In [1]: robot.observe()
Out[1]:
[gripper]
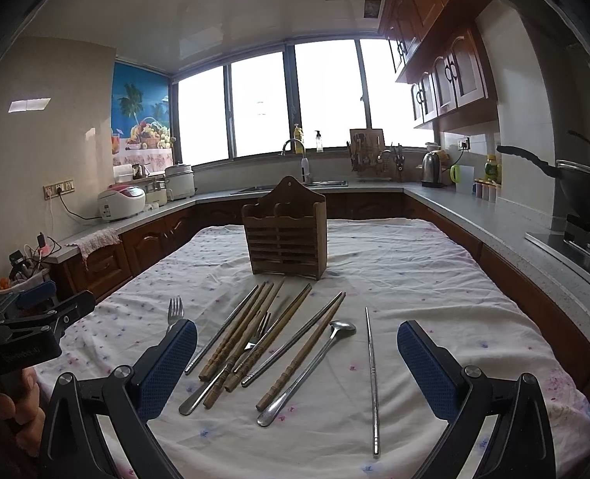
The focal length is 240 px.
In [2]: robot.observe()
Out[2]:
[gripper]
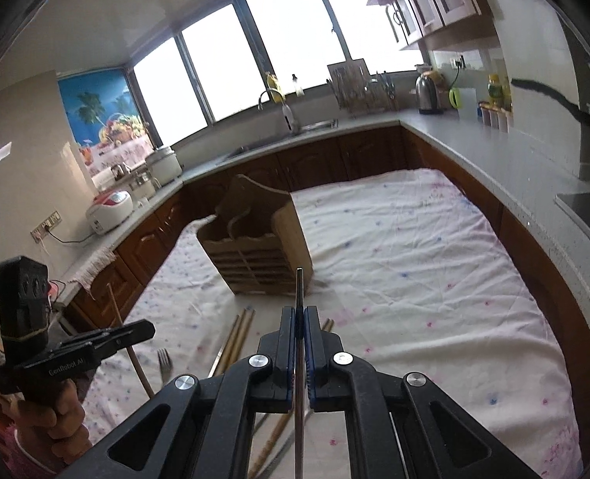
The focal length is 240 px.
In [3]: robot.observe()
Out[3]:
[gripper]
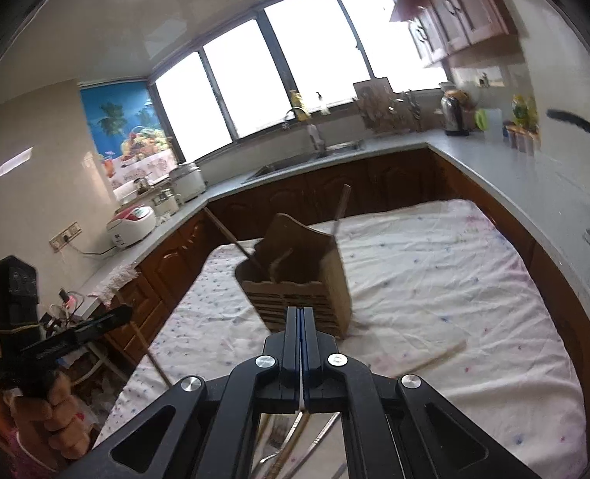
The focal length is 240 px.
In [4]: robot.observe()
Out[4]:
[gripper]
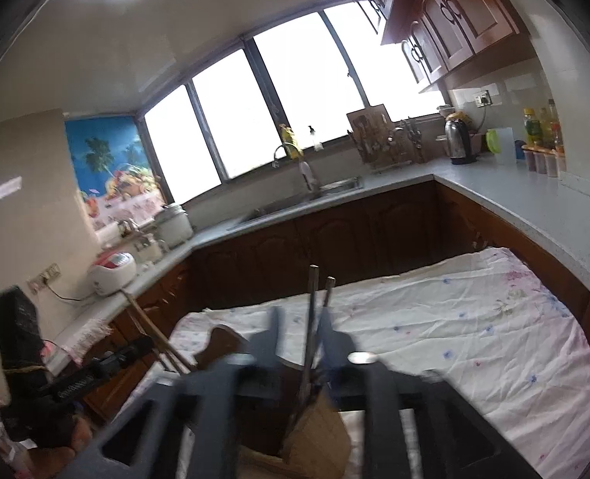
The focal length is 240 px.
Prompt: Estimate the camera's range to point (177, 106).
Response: 181.9 centimetres.

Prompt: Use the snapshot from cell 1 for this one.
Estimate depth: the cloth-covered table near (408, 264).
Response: 44.5 centimetres.

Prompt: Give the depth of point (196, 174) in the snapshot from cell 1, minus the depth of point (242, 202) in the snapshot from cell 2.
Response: 189.5 centimetres.

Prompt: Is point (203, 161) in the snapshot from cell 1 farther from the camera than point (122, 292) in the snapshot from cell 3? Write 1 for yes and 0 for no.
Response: 1

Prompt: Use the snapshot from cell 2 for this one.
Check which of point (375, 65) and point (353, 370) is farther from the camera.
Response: Point (375, 65).

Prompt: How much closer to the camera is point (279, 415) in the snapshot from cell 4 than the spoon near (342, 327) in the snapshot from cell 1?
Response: 13.1 centimetres.

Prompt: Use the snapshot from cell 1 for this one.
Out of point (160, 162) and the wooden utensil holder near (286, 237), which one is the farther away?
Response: Point (160, 162).

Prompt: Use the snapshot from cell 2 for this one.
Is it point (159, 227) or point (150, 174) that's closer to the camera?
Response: Point (159, 227).

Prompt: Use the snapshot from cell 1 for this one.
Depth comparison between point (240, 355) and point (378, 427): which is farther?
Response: Point (240, 355).

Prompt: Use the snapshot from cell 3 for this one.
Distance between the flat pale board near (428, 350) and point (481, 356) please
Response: 8.0 centimetres.

